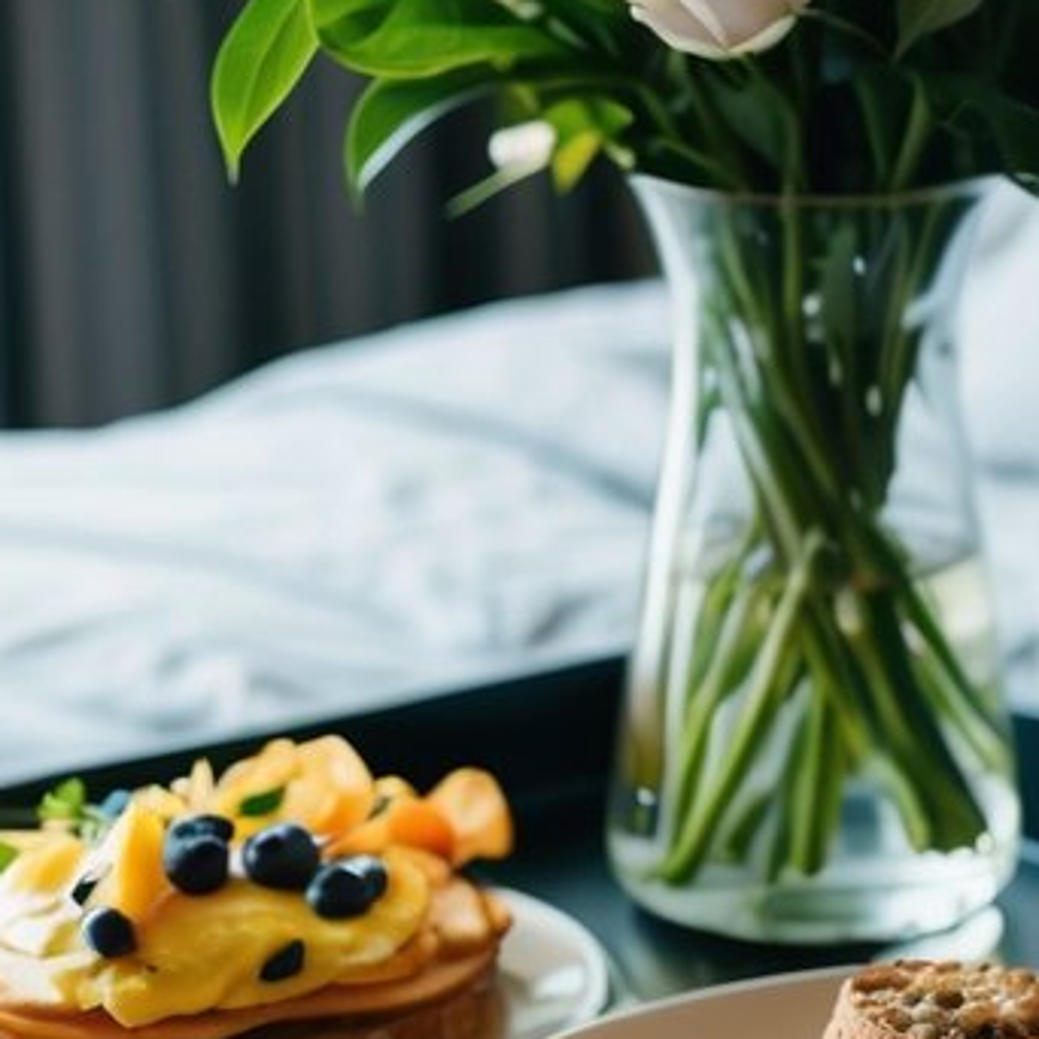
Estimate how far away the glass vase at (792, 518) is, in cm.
142.7
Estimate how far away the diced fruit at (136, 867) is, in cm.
121.3
